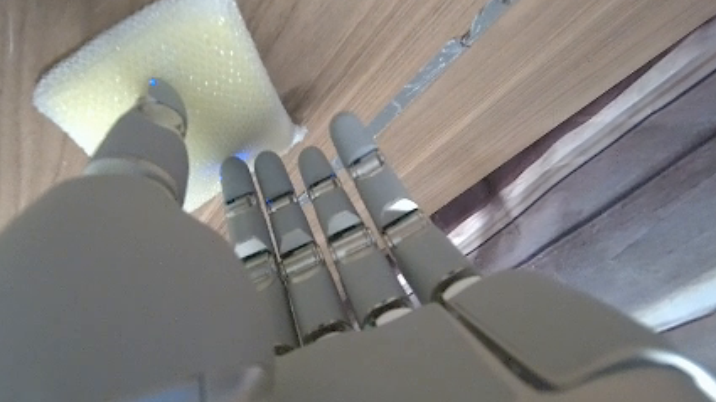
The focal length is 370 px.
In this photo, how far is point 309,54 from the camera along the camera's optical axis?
178mm

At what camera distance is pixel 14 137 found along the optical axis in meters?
0.130

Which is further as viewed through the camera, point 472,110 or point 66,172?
point 472,110

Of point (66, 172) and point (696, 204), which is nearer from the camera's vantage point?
point (66, 172)

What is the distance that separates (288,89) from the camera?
0.189 meters

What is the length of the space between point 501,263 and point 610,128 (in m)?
0.171

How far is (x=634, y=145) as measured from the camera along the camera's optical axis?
442 mm

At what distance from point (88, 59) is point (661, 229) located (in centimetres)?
49.6

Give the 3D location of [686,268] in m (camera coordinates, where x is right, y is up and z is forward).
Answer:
(0.310, -0.064, 0.409)

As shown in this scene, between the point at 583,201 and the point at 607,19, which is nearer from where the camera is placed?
the point at 607,19

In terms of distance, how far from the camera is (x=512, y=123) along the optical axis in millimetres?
384

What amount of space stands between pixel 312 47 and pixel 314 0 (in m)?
0.022

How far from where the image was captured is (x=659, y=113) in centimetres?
43.0

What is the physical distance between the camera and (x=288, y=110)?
0.202 meters

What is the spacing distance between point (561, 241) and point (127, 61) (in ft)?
1.530

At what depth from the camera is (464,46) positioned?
0.237 metres

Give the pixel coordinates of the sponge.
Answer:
[194,59]

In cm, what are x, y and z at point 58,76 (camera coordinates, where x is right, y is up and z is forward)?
(-10.1, 3.9, 11.7)
